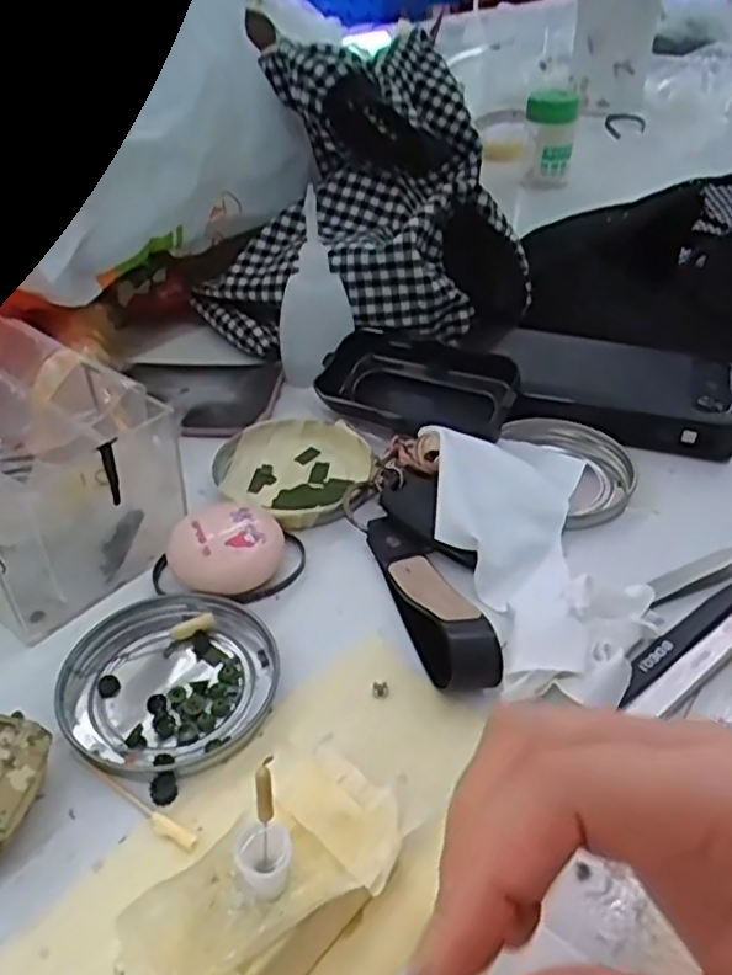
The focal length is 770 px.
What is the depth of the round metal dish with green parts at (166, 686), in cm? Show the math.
Endpoints: (54, 688), (276, 688)
True span ≈ 8.4 cm
Apparent span = 276 − 54 = 222 px
Depth = focal length × true span ÷ apparent span = 770 × 8.4 ÷ 222 = 29.1 cm
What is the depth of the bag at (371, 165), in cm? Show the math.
Endpoints: (192, 291), (530, 291)
True span ≈ 21.7 cm
Apparent span = 530 − 192 = 338 px
Depth = focal length × true span ÷ apparent span = 770 × 21.7 ÷ 338 = 49.4 cm
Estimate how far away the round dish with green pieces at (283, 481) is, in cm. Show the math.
Endpoints: (212, 472), (372, 472)
True span ≈ 8.2 cm
Apparent span = 372 − 212 = 160 px
Depth = focal length × true span ÷ apparent span = 770 × 8.2 ÷ 160 = 39.5 cm
